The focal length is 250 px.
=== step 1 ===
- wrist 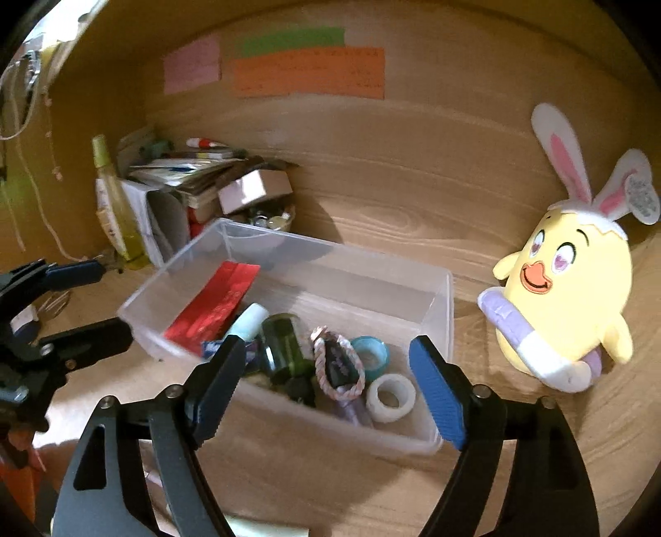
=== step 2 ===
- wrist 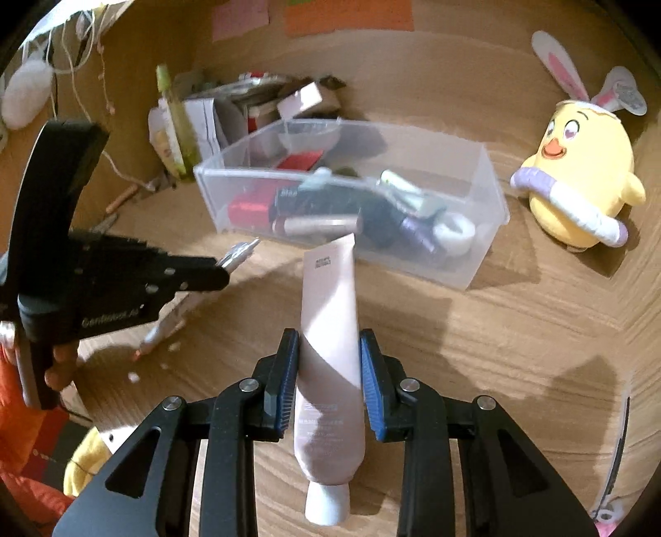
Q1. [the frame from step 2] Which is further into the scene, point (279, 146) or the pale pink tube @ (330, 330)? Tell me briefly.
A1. The more distant is point (279, 146).

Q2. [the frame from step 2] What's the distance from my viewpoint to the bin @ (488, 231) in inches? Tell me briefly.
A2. It's roughly 5.3 inches from the lens.

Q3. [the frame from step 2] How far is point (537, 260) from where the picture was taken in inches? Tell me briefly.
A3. Around 7.6 inches.

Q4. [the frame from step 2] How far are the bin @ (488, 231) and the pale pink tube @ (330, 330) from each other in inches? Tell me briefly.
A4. Roughly 4.5 inches in a straight line.

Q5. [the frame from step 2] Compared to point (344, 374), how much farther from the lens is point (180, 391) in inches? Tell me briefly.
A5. Looks like 1.7 inches.

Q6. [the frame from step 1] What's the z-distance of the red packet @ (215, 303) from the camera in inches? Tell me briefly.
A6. Somewhere near 9.2 inches.

